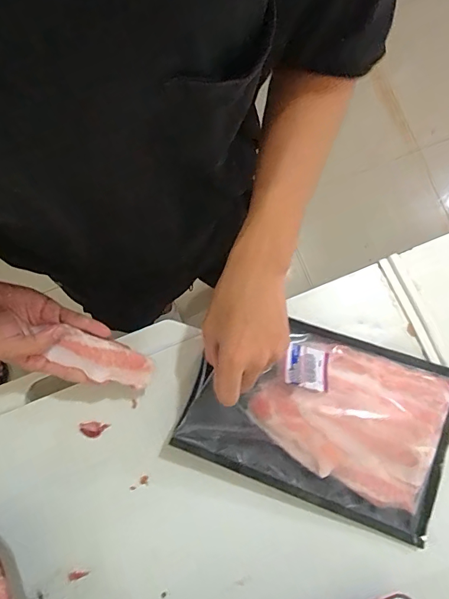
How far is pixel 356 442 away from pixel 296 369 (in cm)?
10.6

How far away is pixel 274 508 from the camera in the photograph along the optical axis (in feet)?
1.542

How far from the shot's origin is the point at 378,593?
451mm

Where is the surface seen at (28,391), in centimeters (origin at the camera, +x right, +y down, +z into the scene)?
(-23.4, 11.0, 50.4)

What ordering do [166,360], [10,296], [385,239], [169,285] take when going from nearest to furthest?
[10,296] → [166,360] → [169,285] → [385,239]

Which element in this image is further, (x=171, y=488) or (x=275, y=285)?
(x=171, y=488)

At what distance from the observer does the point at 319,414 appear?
0.472 m

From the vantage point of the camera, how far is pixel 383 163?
1643mm

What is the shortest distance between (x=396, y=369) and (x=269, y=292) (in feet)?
0.651

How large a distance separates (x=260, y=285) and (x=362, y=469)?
0.245 meters

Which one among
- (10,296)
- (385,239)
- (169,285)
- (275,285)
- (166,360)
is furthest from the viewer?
(385,239)

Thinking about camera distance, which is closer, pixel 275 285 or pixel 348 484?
pixel 275 285

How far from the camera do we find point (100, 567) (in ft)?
1.535

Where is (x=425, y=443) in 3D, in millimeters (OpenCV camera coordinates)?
(224, 160, 470)

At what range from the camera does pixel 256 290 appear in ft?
1.281

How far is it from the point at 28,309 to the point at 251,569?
0.375m

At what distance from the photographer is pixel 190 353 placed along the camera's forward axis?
1.692 ft

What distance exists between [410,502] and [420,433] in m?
0.077

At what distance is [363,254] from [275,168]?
125.8 centimetres

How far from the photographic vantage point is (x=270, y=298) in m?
0.398

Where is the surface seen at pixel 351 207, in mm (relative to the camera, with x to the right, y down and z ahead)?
(484, -353, 1611)

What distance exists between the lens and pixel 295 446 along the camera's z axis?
0.473 m
